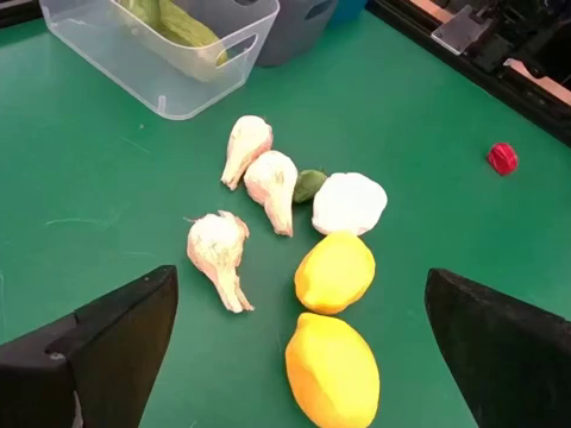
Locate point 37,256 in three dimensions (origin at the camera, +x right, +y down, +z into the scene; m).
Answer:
(-0.161, 0.027, 0.236)

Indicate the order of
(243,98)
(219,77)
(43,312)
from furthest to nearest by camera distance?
(243,98) → (219,77) → (43,312)

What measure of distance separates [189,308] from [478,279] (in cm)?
26.4

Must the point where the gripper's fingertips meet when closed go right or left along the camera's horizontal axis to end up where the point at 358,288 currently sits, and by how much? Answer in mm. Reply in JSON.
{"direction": "right", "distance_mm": 47}

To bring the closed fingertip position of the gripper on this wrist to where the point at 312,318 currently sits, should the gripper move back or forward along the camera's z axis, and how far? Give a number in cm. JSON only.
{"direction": "forward", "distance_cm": 13.9}

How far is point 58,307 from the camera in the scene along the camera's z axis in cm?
22.5

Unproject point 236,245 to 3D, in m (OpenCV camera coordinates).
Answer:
(-0.033, 0.021, 0.251)

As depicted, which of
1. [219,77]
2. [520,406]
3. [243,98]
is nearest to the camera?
[520,406]

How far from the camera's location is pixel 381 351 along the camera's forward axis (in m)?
0.29

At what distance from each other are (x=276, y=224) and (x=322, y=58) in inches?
10.84

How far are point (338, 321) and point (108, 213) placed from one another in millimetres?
178

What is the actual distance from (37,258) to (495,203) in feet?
1.44

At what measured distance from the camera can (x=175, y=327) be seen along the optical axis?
0.24 meters

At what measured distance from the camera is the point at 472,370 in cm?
8.3

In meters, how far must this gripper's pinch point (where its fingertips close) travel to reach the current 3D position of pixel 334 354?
0.14

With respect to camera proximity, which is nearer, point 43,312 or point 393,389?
point 43,312

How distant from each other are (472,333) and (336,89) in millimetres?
412

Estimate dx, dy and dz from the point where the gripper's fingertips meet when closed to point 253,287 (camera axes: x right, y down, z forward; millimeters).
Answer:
(-25, 33, 170)

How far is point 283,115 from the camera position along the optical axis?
0.40 meters

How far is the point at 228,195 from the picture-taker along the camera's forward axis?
317 millimetres

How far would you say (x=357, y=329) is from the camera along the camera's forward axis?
290mm

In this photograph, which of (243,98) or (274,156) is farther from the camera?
(243,98)

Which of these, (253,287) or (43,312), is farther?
(253,287)

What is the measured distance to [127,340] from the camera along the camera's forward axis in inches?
3.10

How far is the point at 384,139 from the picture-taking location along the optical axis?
0.43 metres

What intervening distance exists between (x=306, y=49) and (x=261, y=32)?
0.14 metres

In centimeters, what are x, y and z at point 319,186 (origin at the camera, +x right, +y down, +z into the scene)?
(2.8, -2.4, 33.1)
